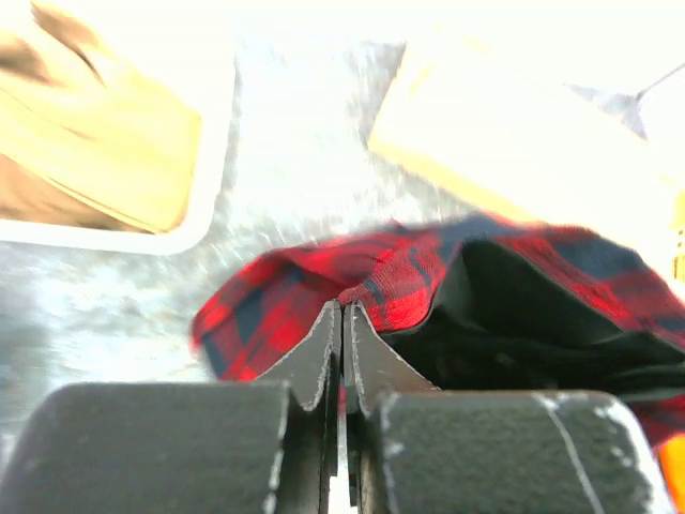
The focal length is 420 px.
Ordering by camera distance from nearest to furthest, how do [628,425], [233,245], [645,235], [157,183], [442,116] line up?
[628,425], [157,183], [233,245], [442,116], [645,235]

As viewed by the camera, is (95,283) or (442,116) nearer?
(95,283)

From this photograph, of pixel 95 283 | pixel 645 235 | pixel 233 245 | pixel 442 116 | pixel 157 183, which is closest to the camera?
pixel 157 183

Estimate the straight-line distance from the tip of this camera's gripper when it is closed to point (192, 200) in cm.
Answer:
27.2

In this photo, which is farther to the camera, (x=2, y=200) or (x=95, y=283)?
(x=95, y=283)

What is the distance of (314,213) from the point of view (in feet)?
1.698

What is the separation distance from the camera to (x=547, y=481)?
30 mm

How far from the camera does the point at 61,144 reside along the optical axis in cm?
33.0

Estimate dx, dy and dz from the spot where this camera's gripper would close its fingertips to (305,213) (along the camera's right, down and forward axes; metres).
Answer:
(-0.051, -0.073, 0.365)

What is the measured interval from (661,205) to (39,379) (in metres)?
0.935

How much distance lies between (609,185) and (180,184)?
68.1 cm

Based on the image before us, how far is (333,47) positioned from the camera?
60.1 cm

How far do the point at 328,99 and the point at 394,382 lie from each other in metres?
0.551

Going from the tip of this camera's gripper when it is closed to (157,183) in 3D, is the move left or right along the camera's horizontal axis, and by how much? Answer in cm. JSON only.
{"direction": "left", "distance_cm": 15.9}

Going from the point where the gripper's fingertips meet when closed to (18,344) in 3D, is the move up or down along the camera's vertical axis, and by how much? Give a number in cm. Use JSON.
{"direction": "down", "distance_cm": 6.1}

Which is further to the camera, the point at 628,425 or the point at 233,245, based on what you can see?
the point at 233,245

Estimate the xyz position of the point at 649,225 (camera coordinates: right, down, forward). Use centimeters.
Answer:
(51.3, -5.7, 70.7)

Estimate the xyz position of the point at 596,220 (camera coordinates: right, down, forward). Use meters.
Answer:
(0.399, -0.062, 0.669)

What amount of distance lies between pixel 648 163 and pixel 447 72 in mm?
379

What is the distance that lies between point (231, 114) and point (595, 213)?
0.576 meters

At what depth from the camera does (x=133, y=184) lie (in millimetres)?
346

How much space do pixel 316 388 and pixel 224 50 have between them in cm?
43.6

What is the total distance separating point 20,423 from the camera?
0.369 m

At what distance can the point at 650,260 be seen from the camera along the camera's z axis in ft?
2.242

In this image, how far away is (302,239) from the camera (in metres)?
0.504

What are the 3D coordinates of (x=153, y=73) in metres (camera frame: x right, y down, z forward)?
(-0.221, -0.210, 0.471)

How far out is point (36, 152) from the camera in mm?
328
